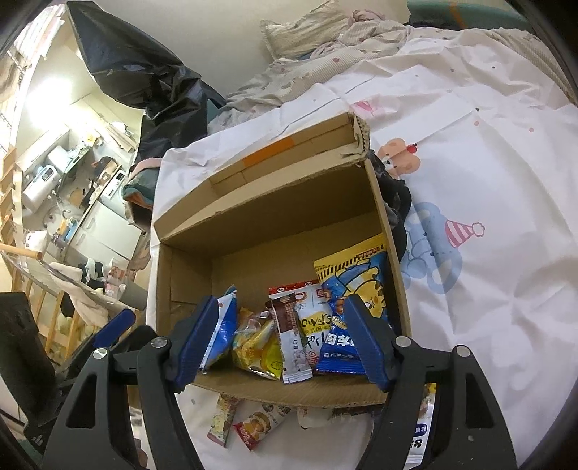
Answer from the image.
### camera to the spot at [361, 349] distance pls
8.2 centimeters

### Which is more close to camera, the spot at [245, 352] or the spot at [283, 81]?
the spot at [245, 352]

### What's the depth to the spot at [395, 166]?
30.1 centimeters

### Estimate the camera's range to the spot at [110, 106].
211.0 centimeters

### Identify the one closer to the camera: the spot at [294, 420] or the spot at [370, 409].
the spot at [370, 409]

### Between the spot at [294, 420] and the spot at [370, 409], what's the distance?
9.1 centimeters

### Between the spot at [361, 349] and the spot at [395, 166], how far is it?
31.0 centimeters

